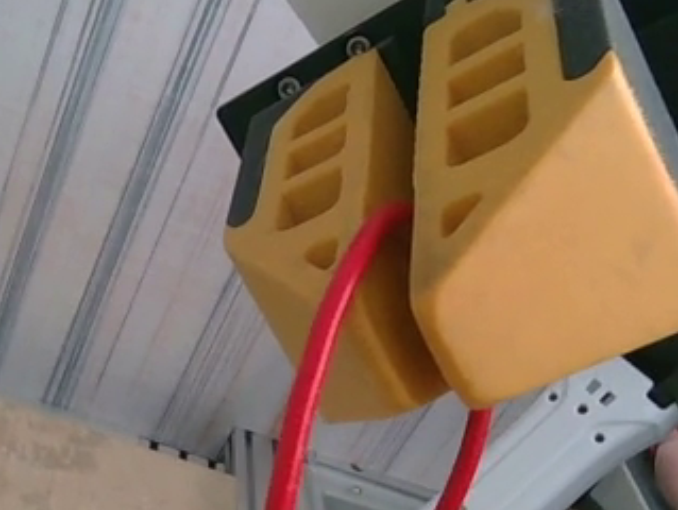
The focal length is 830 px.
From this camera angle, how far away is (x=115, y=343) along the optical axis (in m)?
0.761

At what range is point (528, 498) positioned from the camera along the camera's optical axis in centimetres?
48.5

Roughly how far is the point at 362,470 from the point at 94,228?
0.374 meters

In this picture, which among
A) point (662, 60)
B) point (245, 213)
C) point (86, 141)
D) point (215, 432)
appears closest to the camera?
point (245, 213)

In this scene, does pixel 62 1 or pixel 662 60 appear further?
pixel 62 1

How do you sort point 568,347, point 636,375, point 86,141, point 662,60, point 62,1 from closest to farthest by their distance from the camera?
point 568,347, point 662,60, point 636,375, point 62,1, point 86,141

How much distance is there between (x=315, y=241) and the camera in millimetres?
108

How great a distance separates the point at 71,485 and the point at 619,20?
0.626 m

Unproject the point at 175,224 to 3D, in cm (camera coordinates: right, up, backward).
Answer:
(-14.4, 2.7, -71.9)

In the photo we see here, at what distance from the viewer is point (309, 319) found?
0.103 metres

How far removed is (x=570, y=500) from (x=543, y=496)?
17 mm

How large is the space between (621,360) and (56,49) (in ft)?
1.527

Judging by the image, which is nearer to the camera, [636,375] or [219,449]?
[636,375]

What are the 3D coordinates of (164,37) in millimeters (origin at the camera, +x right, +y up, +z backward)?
(-138, 171, -650)

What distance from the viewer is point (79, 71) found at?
65.1 centimetres

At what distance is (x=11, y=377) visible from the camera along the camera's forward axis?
76.2 cm

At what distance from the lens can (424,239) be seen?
97mm

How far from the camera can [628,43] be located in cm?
11.1

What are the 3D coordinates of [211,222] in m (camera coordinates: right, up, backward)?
(-0.113, 0.029, -0.723)

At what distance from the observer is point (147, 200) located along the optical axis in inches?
27.77

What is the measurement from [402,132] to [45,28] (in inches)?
22.72

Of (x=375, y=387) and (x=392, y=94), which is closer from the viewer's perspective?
(x=375, y=387)
